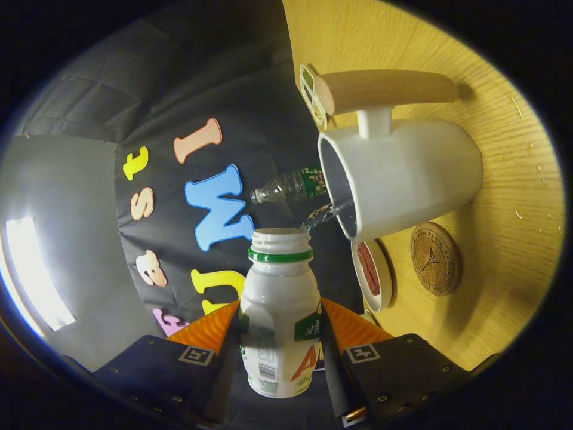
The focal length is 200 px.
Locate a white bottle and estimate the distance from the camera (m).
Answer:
[277, 322], 0.090 m

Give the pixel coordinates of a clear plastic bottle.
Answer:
[289, 186]

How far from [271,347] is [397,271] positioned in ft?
0.738

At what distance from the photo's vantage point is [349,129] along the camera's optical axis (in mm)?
82

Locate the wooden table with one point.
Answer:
(510, 197)

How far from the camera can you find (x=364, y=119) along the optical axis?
0.218ft

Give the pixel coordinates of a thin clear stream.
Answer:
(322, 216)

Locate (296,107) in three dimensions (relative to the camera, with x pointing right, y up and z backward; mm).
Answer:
(45, 548, -744)

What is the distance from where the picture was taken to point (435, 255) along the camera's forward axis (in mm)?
135

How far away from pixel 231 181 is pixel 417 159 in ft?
2.583

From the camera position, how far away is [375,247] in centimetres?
26.6

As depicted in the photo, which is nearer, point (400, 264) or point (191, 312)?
point (400, 264)

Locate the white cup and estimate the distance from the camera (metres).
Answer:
[403, 176], 0.071 metres

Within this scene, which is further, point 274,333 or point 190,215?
point 190,215

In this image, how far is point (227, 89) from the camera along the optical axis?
31.40 inches

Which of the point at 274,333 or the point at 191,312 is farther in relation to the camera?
the point at 191,312

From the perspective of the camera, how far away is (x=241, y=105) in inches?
30.98

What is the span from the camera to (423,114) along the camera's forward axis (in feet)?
0.348

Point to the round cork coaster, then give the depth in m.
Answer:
(436, 258), 0.134 m

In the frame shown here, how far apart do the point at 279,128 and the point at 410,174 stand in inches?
31.47

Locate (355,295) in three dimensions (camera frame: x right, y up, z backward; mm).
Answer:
(275, -363, -679)

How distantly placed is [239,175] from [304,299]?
2.491 ft

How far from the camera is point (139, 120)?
88.0 cm
